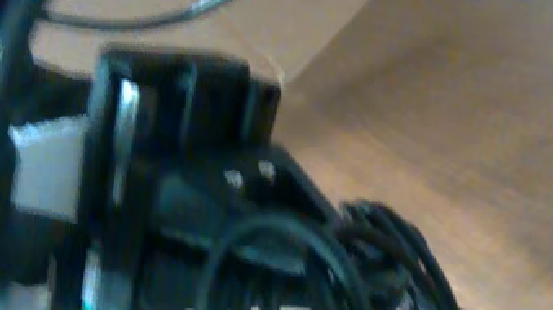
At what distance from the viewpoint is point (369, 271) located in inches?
6.58

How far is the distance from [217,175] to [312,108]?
0.66 meters

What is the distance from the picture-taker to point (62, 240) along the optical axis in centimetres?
15.8

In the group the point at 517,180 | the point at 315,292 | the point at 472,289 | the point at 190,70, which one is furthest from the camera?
the point at 517,180

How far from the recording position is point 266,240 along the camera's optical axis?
0.16 m

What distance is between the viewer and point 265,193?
0.19 meters

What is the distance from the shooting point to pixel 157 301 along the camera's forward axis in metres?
0.17

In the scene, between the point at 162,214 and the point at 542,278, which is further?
the point at 542,278

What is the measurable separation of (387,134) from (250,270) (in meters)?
0.48

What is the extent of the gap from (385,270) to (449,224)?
0.30 meters

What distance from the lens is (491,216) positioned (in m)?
0.41

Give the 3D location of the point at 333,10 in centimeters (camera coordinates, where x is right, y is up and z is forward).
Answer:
(10.4, 25.5, 95.3)

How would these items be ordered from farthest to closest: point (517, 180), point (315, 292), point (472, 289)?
point (517, 180) > point (472, 289) > point (315, 292)

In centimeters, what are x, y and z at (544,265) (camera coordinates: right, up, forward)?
(18.9, -7.8, 34.8)

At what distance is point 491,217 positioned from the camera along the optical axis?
412 millimetres

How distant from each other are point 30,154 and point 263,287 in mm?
72

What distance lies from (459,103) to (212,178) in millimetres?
446

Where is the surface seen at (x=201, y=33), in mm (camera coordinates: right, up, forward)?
(-119, 199, 920)

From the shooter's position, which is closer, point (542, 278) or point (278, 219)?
point (278, 219)

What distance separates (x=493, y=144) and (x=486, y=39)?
18.1 centimetres

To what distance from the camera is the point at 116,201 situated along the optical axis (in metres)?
0.17

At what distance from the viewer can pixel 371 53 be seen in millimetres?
805

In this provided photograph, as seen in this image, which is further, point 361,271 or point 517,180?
point 517,180
